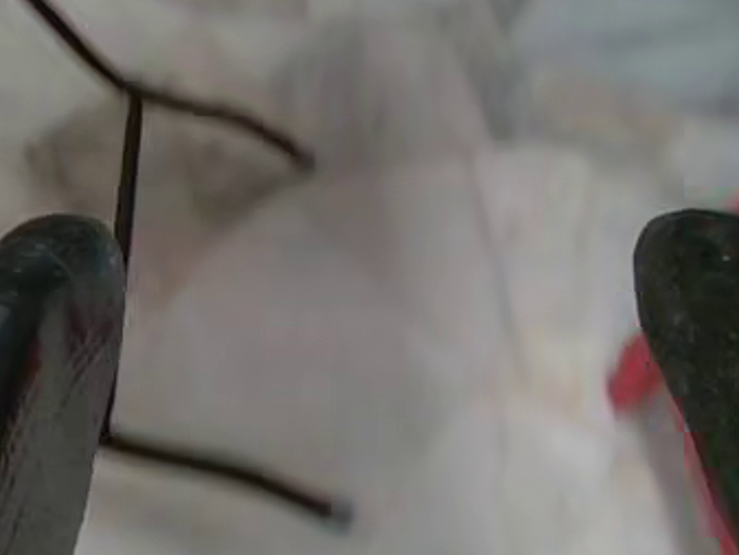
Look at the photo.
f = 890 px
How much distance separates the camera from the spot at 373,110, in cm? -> 99.1
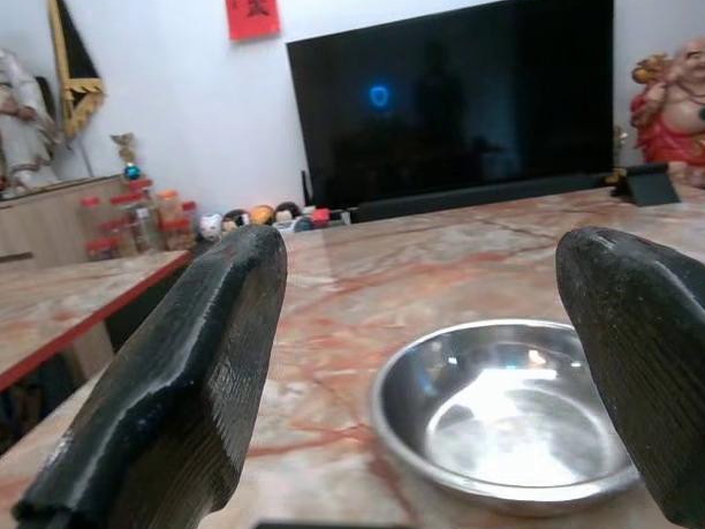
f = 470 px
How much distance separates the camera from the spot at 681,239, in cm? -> 59.0
